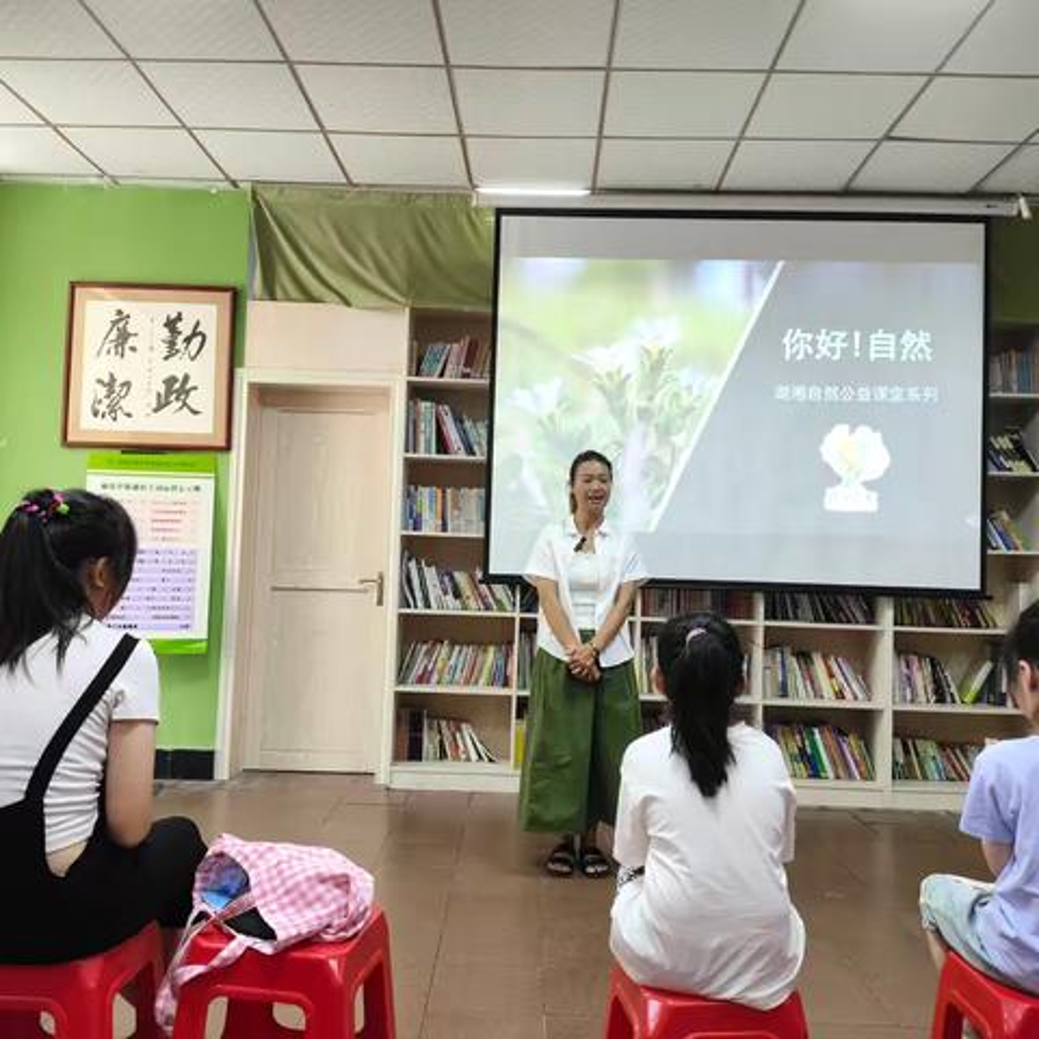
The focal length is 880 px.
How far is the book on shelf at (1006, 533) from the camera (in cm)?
400.8
